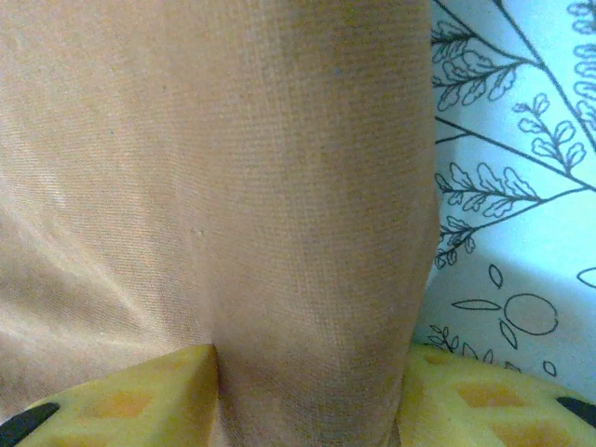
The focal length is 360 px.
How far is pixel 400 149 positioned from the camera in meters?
0.061

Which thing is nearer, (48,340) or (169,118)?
(169,118)

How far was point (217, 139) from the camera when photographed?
0.070 meters

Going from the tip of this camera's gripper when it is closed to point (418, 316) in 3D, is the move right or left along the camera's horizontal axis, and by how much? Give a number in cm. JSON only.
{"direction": "right", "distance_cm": 2.6}

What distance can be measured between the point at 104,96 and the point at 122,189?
1.03 inches

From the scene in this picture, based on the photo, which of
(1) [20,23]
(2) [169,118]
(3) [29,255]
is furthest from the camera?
(3) [29,255]

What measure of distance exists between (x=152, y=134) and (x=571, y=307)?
3.88 inches

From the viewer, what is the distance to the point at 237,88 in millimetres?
63

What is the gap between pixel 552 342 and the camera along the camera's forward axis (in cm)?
6.8

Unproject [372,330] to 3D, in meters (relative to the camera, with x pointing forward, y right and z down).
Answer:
(0.069, 0.014, 0.020)

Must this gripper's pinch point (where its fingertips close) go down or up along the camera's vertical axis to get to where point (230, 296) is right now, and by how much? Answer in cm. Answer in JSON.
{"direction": "up", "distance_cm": 1.9}

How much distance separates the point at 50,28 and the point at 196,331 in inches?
3.70

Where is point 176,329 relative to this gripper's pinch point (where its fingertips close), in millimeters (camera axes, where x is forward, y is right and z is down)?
(15, -39, -4)

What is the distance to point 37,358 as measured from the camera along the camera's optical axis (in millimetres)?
169

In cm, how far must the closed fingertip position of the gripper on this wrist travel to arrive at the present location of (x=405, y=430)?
2.8

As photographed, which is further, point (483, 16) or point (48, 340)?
point (48, 340)

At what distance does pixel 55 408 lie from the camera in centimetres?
6.2

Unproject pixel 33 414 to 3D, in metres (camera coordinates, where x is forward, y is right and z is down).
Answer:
(0.060, -0.045, 0.032)

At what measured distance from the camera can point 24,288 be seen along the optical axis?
158 mm

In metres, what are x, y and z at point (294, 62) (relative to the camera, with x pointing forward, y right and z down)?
(0.056, -0.001, -0.025)

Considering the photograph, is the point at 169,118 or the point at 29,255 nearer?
the point at 169,118

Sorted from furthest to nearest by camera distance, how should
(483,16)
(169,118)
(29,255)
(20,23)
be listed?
(29,255), (20,23), (169,118), (483,16)

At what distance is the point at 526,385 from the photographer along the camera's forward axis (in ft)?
0.221

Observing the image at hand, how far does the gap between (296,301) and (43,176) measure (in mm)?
107

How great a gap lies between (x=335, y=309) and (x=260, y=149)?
32mm

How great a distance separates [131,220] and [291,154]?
0.068 metres

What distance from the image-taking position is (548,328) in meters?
0.068
